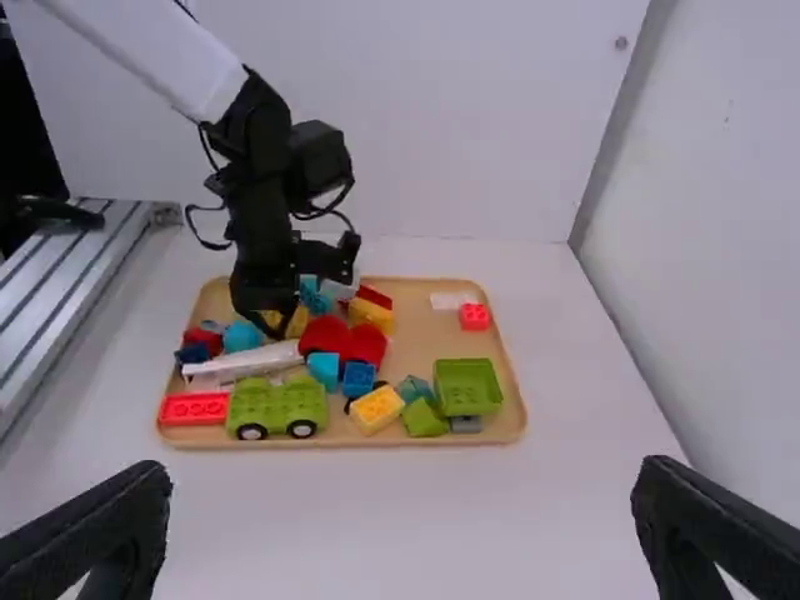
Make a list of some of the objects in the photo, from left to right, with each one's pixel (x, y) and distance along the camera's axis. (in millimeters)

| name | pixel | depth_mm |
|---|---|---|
| red toy brick | [189, 409] | 488 |
| blue toy brick | [194, 353] | 517 |
| red toy brick | [213, 340] | 541 |
| green toy car | [259, 409] | 479 |
| blue toy brick | [323, 366] | 522 |
| red toy brick | [325, 333] | 565 |
| blue toy brick | [359, 376] | 524 |
| yellow toy brick | [361, 310] | 598 |
| red toy brick | [369, 344] | 559 |
| yellow toy brick | [378, 409] | 496 |
| green toy brick | [411, 388] | 524 |
| green toy brick | [420, 420] | 491 |
| wooden tray | [423, 335] | 616 |
| green toy brick | [463, 386] | 530 |
| blue toy brick | [470, 424] | 506 |
| red toy brick | [471, 316] | 627 |

